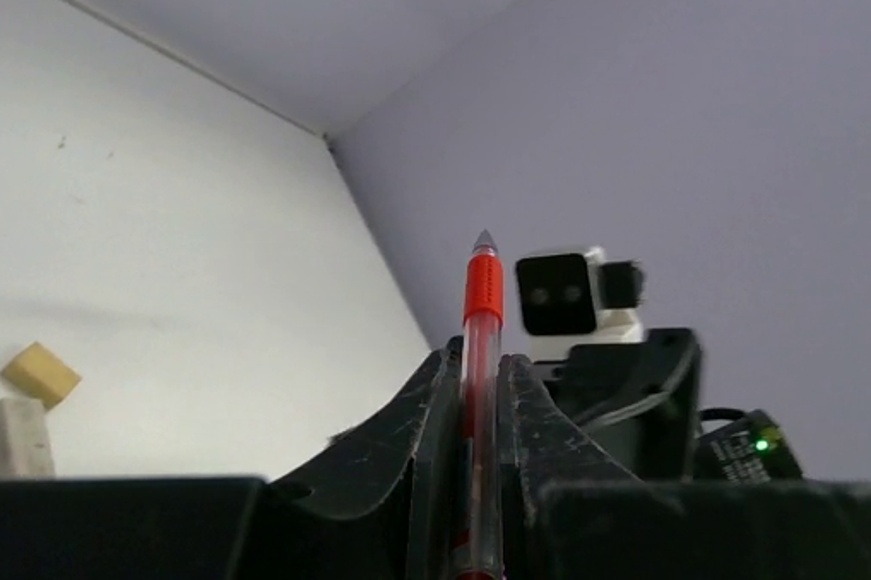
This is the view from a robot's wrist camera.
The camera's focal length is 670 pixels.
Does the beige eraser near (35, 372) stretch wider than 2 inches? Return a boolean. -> false
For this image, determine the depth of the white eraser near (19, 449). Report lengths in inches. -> 13.0
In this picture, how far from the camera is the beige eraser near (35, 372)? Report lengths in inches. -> 14.1
